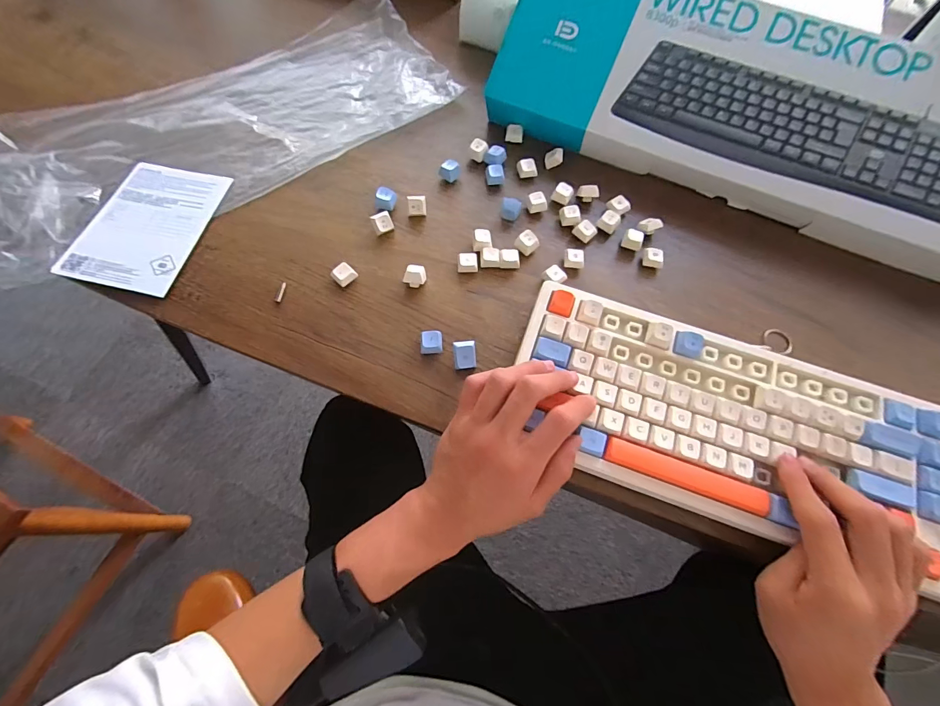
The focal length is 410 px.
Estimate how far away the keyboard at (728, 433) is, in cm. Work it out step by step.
Opposite edges: (516, 358), (939, 502)
Real size ~ 34.4 cm
Size in the image = sqrt((939 - 516)**2 + (502 - 358)**2) = 447 px
Depth = focal length * real size / size in the image = 410 * 34.4 / 447 = 31.6 cm
